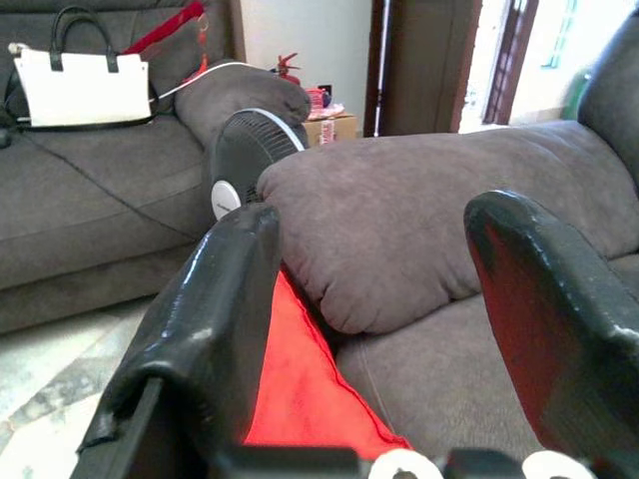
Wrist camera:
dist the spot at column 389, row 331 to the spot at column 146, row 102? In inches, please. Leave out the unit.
37
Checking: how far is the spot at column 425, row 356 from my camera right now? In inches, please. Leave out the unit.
16
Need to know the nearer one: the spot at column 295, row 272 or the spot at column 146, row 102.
spot at column 295, row 272
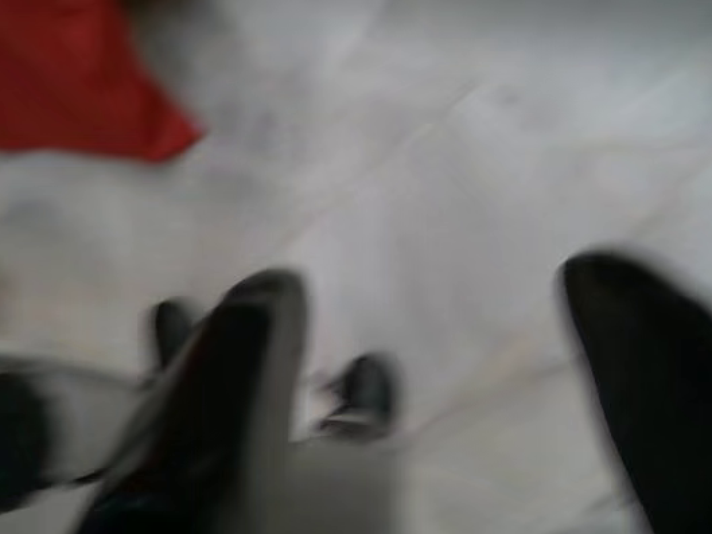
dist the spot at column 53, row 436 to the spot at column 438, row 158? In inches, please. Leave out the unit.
18
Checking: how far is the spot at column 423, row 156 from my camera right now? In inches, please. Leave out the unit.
24
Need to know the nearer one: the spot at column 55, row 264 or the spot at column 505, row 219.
spot at column 505, row 219
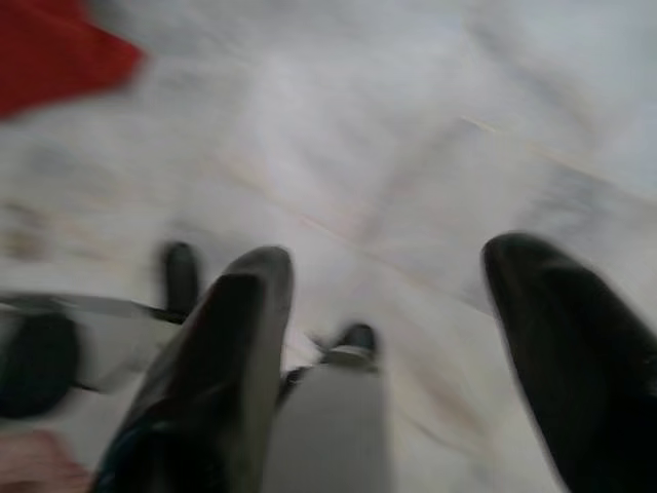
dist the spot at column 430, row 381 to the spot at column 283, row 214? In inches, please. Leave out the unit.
13
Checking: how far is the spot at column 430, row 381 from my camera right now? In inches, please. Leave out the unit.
25
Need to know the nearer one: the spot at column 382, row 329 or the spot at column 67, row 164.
spot at column 382, row 329
